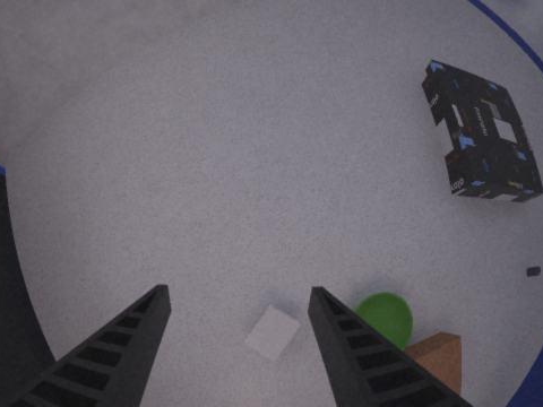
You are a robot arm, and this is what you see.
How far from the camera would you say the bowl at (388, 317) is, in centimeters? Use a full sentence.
Relative to the camera, the bowl at (388, 317) sits at a depth of 29.3 cm.
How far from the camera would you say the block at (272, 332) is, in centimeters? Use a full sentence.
Relative to the camera, the block at (272, 332) sits at a depth of 26.2 cm.
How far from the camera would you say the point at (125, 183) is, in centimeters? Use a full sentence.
Relative to the camera, the point at (125, 183) sits at a depth of 34.7 cm.
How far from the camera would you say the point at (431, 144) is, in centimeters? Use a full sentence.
Relative to the camera, the point at (431, 144) sits at a depth of 37.7 cm.
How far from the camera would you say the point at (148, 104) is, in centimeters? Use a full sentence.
Relative to the camera, the point at (148, 104) sits at a depth of 39.3 cm.
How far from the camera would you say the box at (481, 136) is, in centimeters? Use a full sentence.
Relative to the camera, the box at (481, 136) sits at a depth of 31.6 cm.
